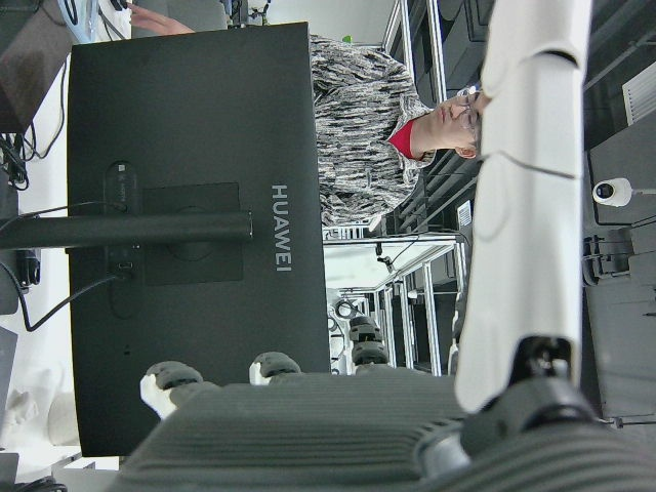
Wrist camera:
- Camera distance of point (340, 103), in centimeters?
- 136.7 cm.
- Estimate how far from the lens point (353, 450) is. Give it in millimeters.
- 84 mm.
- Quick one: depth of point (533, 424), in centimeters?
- 6.9 cm.
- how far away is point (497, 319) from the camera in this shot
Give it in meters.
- 0.082 m.
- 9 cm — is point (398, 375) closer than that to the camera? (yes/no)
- No.
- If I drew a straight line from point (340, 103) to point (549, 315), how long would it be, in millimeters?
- 1358 mm.
